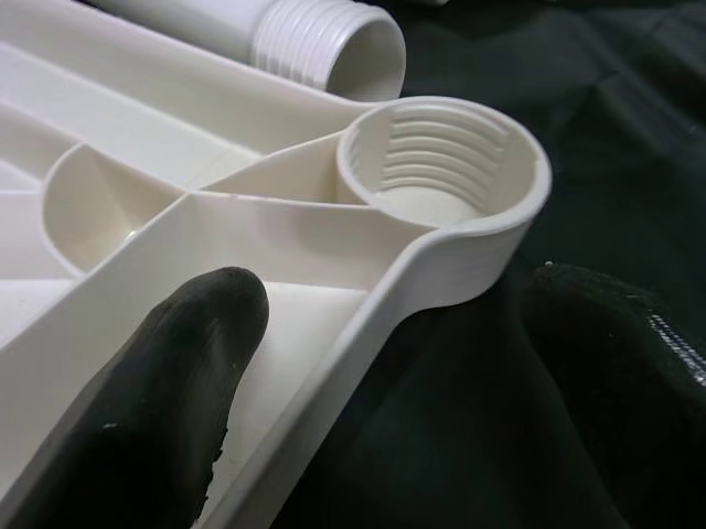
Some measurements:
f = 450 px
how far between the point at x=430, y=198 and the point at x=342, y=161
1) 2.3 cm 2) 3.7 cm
2) 3.7 cm

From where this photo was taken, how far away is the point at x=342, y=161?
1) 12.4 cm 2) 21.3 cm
1) 12.4 cm

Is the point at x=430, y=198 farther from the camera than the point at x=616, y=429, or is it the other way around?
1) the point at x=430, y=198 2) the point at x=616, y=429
1) the point at x=430, y=198

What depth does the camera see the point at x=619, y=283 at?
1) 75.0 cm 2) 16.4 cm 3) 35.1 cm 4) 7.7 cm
4) 7.7 cm

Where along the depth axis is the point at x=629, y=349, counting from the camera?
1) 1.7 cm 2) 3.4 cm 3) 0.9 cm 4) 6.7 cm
4) 6.7 cm

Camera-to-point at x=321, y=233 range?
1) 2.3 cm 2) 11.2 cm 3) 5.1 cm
2) 11.2 cm

